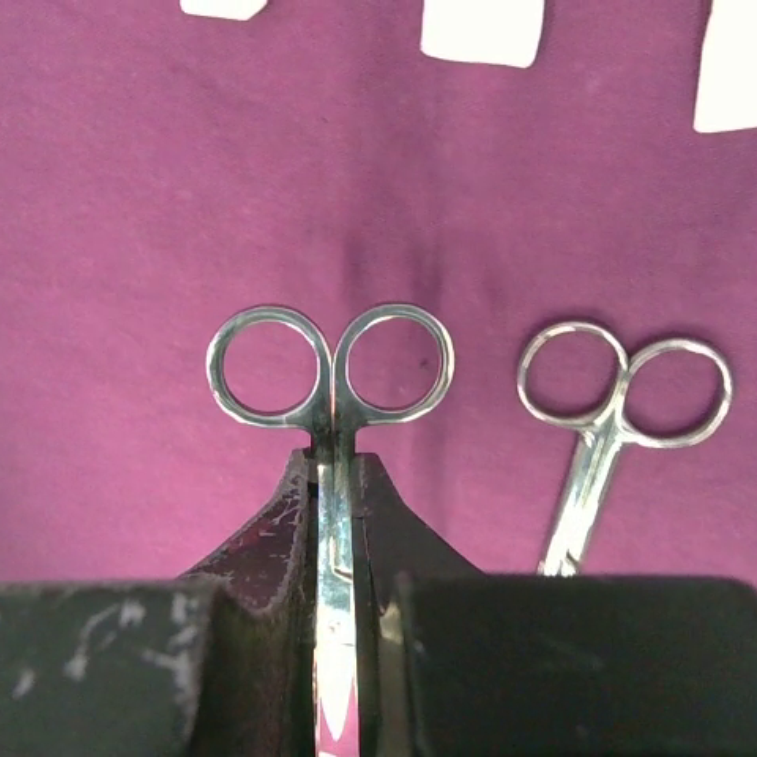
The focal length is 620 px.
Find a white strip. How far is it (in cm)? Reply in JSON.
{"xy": [495, 32], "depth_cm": 12.0}
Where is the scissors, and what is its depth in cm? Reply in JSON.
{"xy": [604, 429], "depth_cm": 15.5}
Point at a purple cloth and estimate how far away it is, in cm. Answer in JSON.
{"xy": [96, 180], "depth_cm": 16.2}
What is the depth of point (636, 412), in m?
0.15
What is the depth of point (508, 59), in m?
0.12
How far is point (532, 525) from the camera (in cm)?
17.8
